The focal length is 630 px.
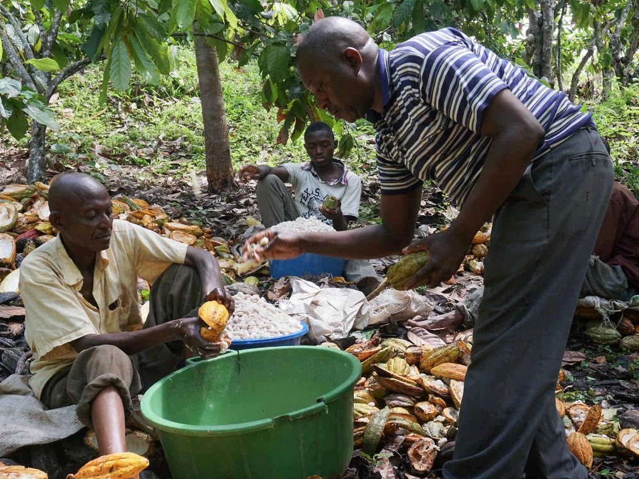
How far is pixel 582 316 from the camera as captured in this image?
3602 millimetres

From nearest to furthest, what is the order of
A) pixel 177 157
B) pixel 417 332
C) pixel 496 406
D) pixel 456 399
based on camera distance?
pixel 496 406
pixel 456 399
pixel 417 332
pixel 177 157

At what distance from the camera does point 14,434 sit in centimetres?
218

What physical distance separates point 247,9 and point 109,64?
198 centimetres

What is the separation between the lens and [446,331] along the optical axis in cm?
355

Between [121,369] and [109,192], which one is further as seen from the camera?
[109,192]

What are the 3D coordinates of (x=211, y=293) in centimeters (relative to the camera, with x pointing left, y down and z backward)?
(40, 20, -234)

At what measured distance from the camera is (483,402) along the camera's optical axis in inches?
66.3

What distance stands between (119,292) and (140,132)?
5.86m

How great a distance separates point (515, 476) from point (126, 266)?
5.68 feet

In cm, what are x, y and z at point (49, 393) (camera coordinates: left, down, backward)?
(99, 57, -236)

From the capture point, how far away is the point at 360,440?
2447 mm

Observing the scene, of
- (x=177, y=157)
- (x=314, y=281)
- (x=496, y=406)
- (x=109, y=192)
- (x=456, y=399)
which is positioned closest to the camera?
(x=496, y=406)

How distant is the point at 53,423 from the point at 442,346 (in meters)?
1.75

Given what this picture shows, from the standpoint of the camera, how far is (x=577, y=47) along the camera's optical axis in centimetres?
1004

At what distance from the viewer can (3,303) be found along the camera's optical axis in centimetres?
368

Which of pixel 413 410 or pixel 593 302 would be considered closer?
pixel 413 410

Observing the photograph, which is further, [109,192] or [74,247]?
[109,192]

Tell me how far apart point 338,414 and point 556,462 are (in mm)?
674

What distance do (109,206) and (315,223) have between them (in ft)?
7.18

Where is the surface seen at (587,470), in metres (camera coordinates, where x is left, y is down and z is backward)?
(-0.87, 0.75, -2.02)

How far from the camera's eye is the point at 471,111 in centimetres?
153

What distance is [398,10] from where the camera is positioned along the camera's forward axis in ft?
12.6
